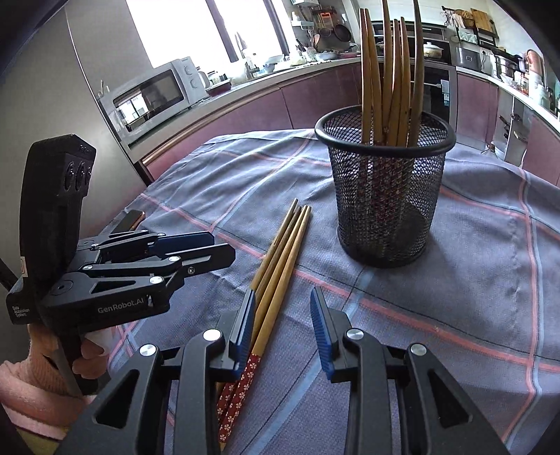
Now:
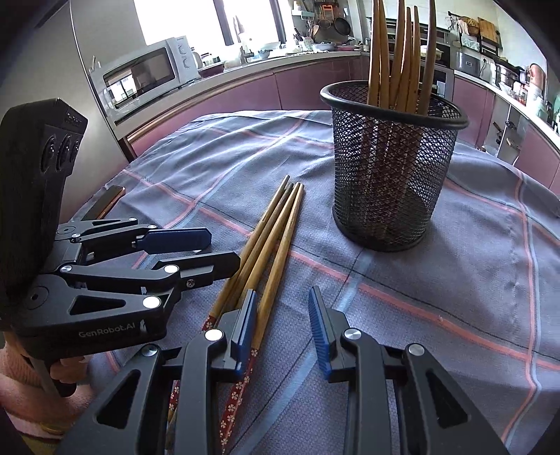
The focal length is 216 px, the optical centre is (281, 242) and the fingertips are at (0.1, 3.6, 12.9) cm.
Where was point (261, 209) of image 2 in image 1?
[273, 233]
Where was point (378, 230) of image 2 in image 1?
[378, 249]
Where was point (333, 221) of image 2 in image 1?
[337, 241]
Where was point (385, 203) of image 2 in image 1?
[382, 225]
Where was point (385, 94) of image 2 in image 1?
[378, 117]
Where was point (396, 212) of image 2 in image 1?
[395, 231]
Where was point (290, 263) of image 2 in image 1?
[299, 283]
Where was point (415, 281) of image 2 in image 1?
[414, 294]
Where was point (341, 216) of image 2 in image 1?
[344, 238]
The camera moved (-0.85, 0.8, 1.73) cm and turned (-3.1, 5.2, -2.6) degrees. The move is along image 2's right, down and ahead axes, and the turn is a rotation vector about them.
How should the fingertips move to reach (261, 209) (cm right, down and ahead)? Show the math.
Same point in image 1: (273, 233)
Lens distortion: small
With the camera's turn undone = (273, 233) rotated by (3.1, -5.2, 2.6) degrees = (254, 220)
Parallax in y = 220 - 209 = 11 px
Pixels from centre = 220 - 242 = -22 px
Depth = (focal length * move down - pixels from centre * move ahead) / parallax = (216 * 0.8 - (-22) * 1.73) / 11 = (172.8 - (-38.06)) / 11 = 210.86 / 11 = 19.2 cm
Right of the camera = (x - centre x) * depth / focal length = (261 - 281) * 19.2 / 216 = -1.8 cm
Down from the camera = (y - centre y) * depth / focal length = (209 - 242) * 19.2 / 216 = -2.9 cm
Offset = (right, down, depth) - fingertips = (-1.8, -2.9, 19.2) - (0.1, 3.6, 12.9) = (-1.9, -6.5, 6.3) cm
Is that point where the fingertips would close? no
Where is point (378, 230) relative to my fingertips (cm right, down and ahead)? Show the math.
Same point in image 1: (378, 249)
Lens distortion: small
With the camera's turn undone = (378, 249) rotated by (3.1, -5.2, 2.6) degrees = (355, 241)
Parallax in x = 355 - 378 = -23 px
Pixels from centre = 355 - 281 = 74 px
Depth = (focal length * move right - pixels from centre * move ahead) / parallax = (216 * (-0.85) - 74 * 1.73) / (-23) = (-183.6 - 128.02) / (-23) = -311.62 / (-23) = 13.5 cm
Right of the camera ≈ 6.6 cm
Down from the camera ≈ -0.8 cm
Offset = (right, down, depth) - fingertips = (6.6, -0.8, 13.5) - (0.1, 3.6, 12.9) = (6.5, -4.4, 0.6) cm
Is that point where the fingertips would close? no
